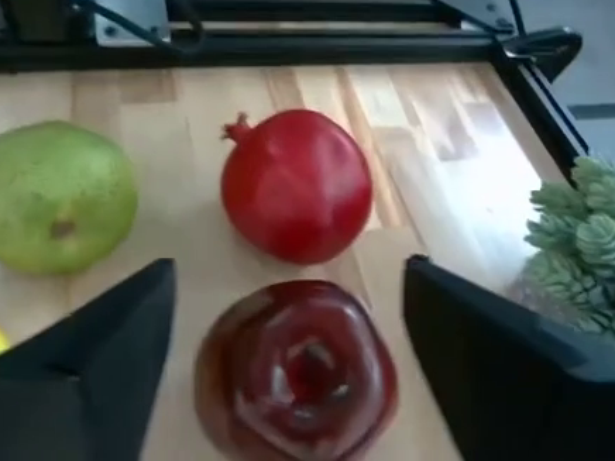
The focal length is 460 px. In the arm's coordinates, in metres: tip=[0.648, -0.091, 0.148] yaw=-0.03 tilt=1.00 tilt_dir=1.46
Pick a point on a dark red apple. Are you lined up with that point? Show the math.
Dark red apple: at (294, 363)
Spot straight below the gripper: (266, 354)
Error right in the picture ≈ 0.010 m
Error up in the picture ≈ -0.003 m
Picture right, in the arm's axes = (cos(yaw), sin(yaw)) = (cos(-0.03), sin(-0.03)) = (1.000, -0.030)
Picture up, in the arm's axes = (-sin(yaw), cos(yaw)) = (0.030, 1.000)
Move = error right × picture right + error up × picture up = 0.010 × (1.000, -0.030) + (-0.003) × (0.030, 1.000) = (0.010, -0.003) m
Target = tip + move = (0.648, -0.091) + (0.010, -0.003) = (0.658, -0.094) m
Length of the move = √(0.010² + (-0.003)²) = 0.010 m
Lined up (within 0.02 m)? 0.010 < 0.02, so yes
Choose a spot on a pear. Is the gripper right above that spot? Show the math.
Pear: at (47, 188)
Spot straight below the gripper: (266, 354)
Error right in the picture ≈ -0.092 m
Error up in the picture ≈ 0.072 m
Picture right, in the arm's axes = (cos(yaw), sin(yaw)) = (cos(-0.03), sin(-0.03)) = (1.000, -0.030)
Picture up, in the arm's axes = (-sin(yaw), cos(yaw)) = (0.030, 1.000)
Move = error right × picture right + error up × picture up = -0.092 × (1.000, -0.030) + 0.072 × (0.030, 1.000) = (-0.090, 0.075) m
Target = tip + move = (0.648, -0.091) + (-0.090, 0.075) = (0.558, -0.016) m
Length of the move = √((-0.090)² + 0.075²) = 0.117 m
Lined up (within 0.02 m)? 0.117 ≥ 0.02, so no
